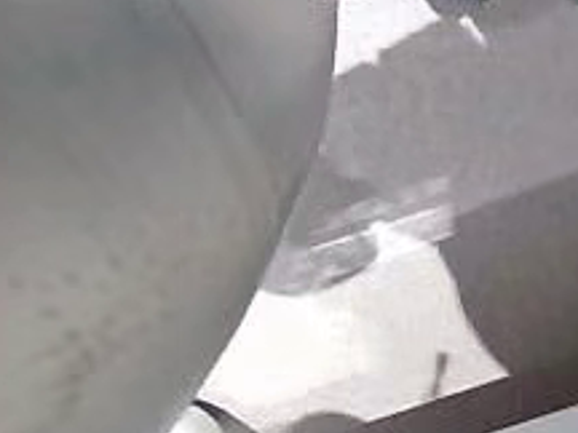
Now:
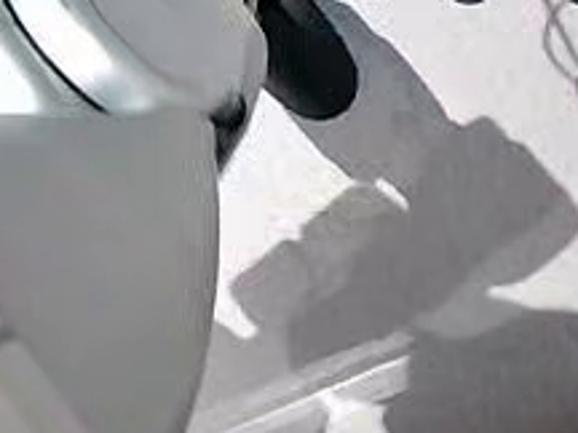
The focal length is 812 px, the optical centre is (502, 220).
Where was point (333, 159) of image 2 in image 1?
out of view
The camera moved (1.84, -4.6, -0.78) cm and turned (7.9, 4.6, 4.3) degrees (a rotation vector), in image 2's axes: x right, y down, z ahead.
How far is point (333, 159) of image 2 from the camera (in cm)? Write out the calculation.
Same point in image 1: out of view, so can't triangulate
Estimated depth ≈ 68.5 cm
